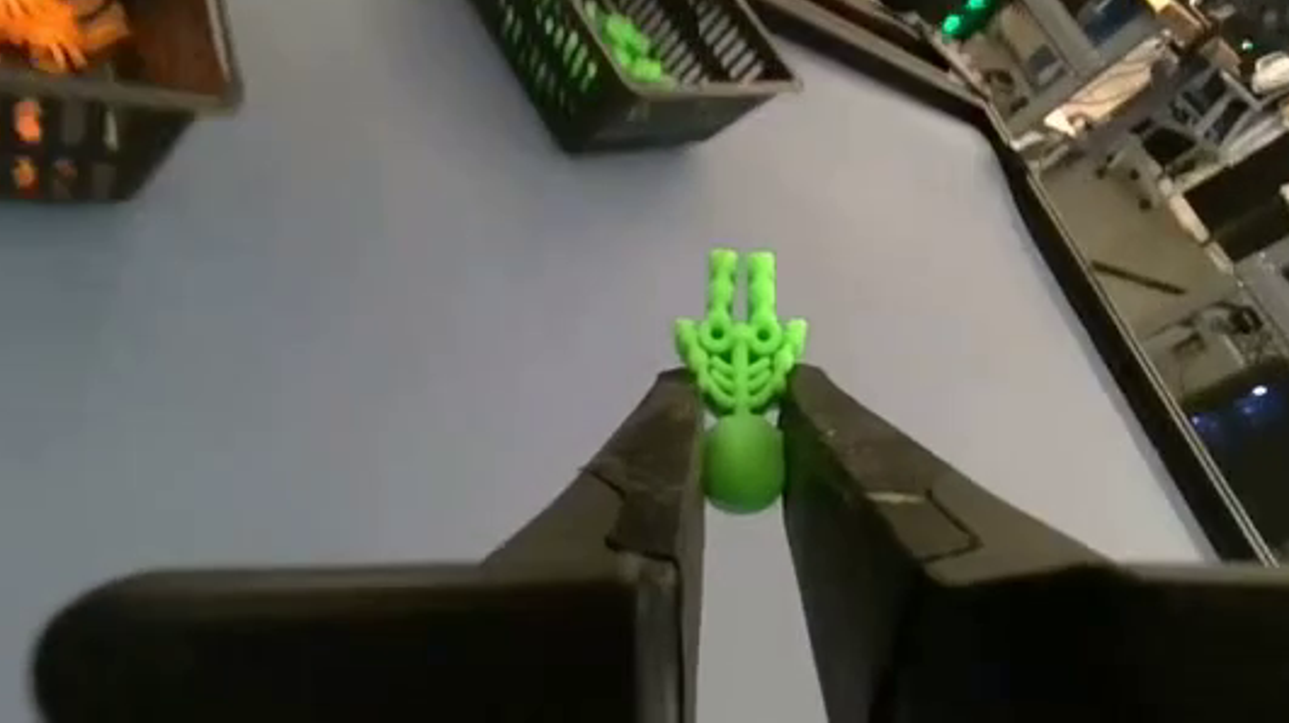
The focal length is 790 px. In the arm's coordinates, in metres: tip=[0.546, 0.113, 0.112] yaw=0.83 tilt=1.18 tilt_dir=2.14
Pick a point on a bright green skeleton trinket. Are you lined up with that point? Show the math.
Bright green skeleton trinket: pixel (736, 374)
Where the gripper would land if it went straight down: (734, 415)
Offset right in the picture: about -0.003 m
Offset up in the picture: about 0.002 m
Picture right, in the arm's axes = (cos(yaw), sin(yaw)) = (cos(0.83), sin(0.83)) = (0.675, 0.738)
Picture up, in the arm's axes = (-sin(yaw), cos(yaw)) = (-0.738, 0.675)
Move = offset right * picture right + offset up * picture up = -0.003 * (0.675, 0.738) + 0.002 * (-0.738, 0.675) = (-0.004, -0.001) m
New position = tip + move = (0.546, 0.113) + (-0.004, -0.001) = (0.542, 0.112) m
Length of the move = sqrt((-0.004)^2 + (-0.001)^2) = 0.004 m
Lined up (within 0.02 m)? 0.004 < 0.02, so yes
